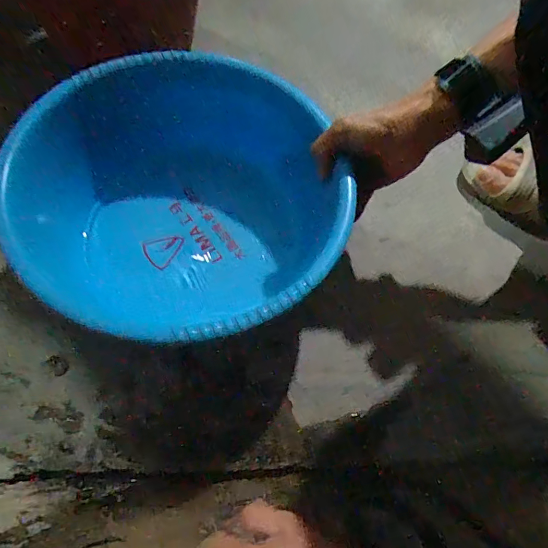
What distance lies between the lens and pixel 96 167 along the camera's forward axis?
49.3 centimetres

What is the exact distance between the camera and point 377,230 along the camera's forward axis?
0.52m

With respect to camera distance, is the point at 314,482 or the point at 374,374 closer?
the point at 314,482

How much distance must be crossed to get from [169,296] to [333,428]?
8.90 inches

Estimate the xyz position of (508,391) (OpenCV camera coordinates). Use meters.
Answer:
(0.257, 0.130, 0.451)

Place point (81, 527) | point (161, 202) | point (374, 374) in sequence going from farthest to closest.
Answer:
1. point (161, 202)
2. point (374, 374)
3. point (81, 527)

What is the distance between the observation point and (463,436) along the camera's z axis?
1.411 feet

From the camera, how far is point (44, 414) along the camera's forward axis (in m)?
0.40

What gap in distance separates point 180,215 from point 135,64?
164 mm

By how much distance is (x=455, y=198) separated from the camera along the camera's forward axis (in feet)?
1.82

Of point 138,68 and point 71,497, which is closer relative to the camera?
point 71,497

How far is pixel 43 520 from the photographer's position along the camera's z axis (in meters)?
0.37

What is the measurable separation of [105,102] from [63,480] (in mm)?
391

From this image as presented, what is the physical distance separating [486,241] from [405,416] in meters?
0.25

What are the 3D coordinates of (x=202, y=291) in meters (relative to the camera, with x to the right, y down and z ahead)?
(-0.080, 0.020, 0.462)

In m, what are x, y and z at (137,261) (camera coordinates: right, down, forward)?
(-0.157, -0.014, 0.473)

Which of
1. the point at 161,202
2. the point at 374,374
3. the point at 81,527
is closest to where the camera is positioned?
the point at 81,527

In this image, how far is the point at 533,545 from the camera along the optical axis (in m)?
0.37

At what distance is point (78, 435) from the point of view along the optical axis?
39.0cm

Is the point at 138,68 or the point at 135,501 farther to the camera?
the point at 138,68

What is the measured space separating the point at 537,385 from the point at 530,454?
7.6 centimetres

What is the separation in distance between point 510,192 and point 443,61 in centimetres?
37.7

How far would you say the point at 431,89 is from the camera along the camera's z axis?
374 millimetres
